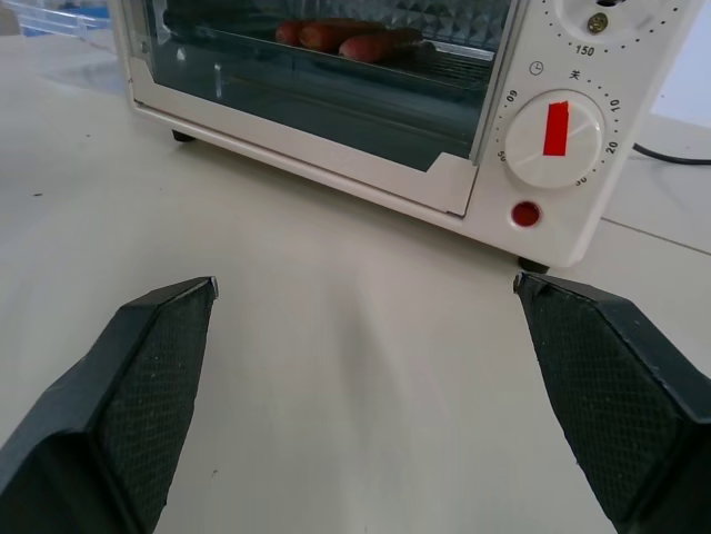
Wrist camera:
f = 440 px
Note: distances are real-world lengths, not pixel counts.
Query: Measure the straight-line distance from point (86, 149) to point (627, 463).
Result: Approximately 40.0 cm.
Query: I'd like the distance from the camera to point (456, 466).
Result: It's 15.7 cm away.
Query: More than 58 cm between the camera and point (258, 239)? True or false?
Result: False
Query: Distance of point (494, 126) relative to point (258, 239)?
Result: About 14.6 cm.
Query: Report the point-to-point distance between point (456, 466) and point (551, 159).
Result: Close to 13.8 cm.
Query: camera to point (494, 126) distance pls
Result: 21.3 cm.
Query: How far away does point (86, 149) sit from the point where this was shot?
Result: Roughly 34.8 cm.
